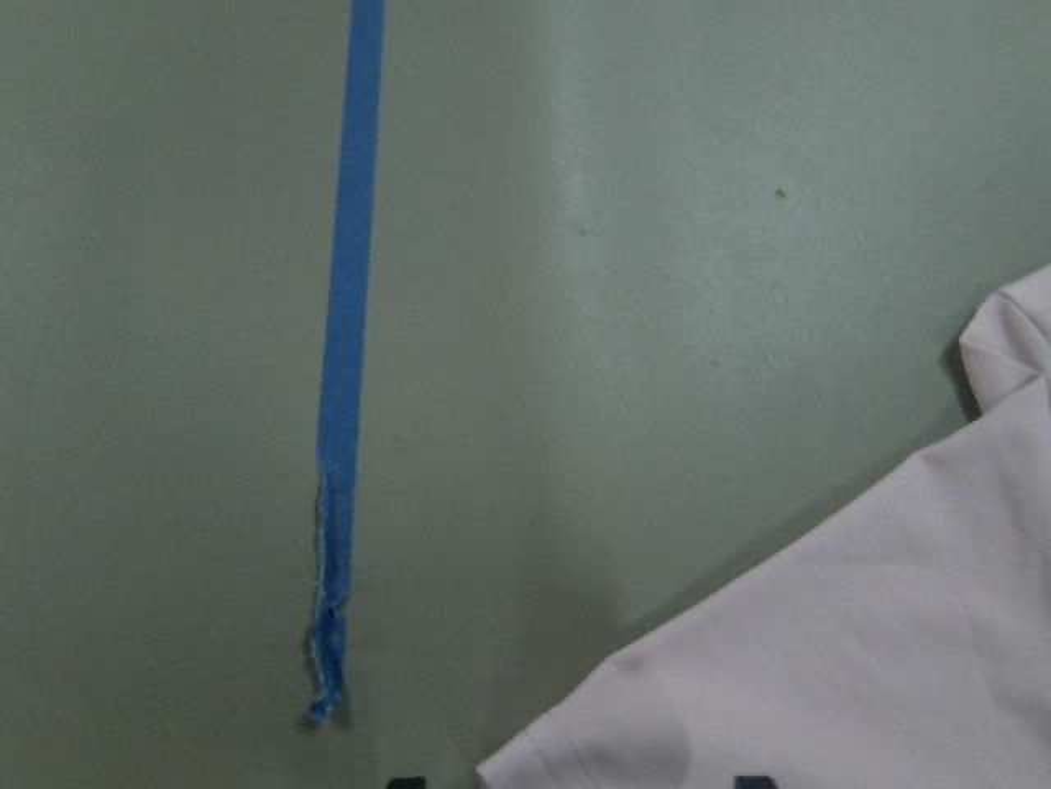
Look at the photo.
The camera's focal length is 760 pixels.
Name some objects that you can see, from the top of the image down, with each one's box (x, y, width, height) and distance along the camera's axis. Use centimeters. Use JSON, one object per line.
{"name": "blue tape strip", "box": [309, 0, 75, 722], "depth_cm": 18.8}
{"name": "white cloth", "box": [478, 266, 573, 523], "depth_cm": 18.7}

